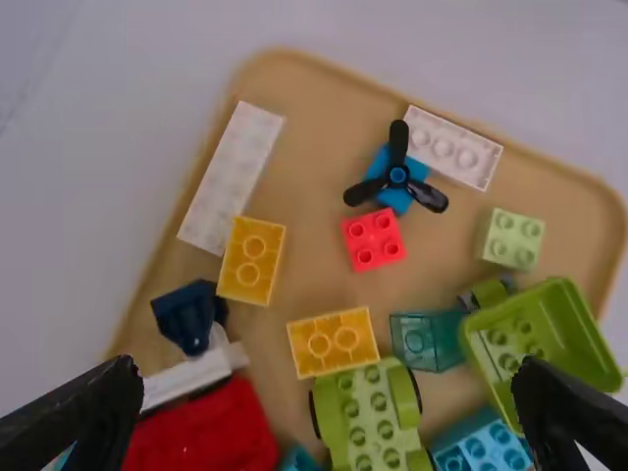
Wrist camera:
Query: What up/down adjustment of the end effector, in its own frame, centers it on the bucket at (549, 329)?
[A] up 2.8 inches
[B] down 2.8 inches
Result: [B] down 2.8 inches
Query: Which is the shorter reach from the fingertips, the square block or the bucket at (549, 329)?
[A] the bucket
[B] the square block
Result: [B] the square block
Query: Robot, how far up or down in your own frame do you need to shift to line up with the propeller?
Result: up 0.3 inches
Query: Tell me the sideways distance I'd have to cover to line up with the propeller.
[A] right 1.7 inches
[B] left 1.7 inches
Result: [A] right 1.7 inches
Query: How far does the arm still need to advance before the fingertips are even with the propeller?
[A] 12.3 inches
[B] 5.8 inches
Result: [B] 5.8 inches
